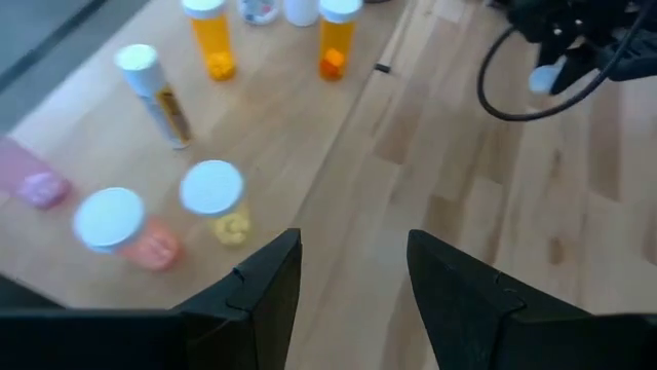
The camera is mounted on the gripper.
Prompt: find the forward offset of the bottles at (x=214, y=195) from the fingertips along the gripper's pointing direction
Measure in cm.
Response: 3.9 cm

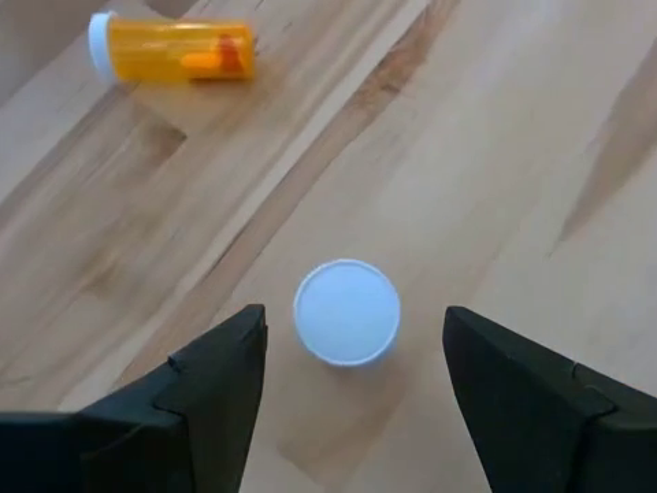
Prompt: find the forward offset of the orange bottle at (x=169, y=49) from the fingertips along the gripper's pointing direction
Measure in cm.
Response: 10.1 cm

